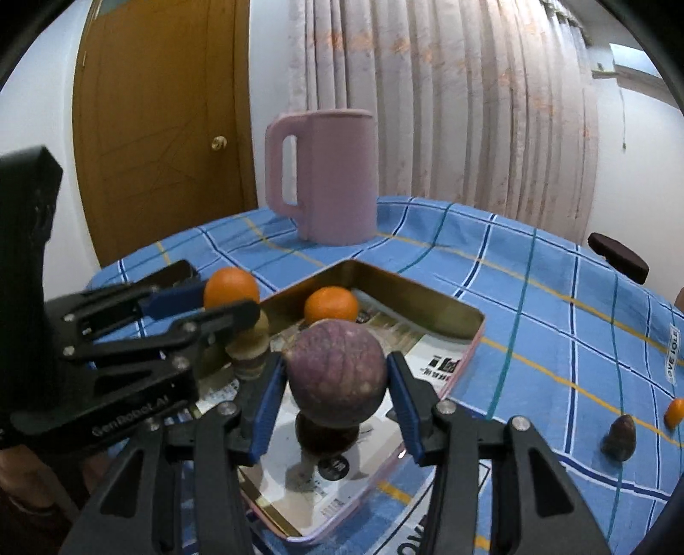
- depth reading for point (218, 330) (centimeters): 11.6
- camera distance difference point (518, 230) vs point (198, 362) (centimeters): 22.4
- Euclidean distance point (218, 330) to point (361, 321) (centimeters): 15.4
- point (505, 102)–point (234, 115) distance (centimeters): 127.4
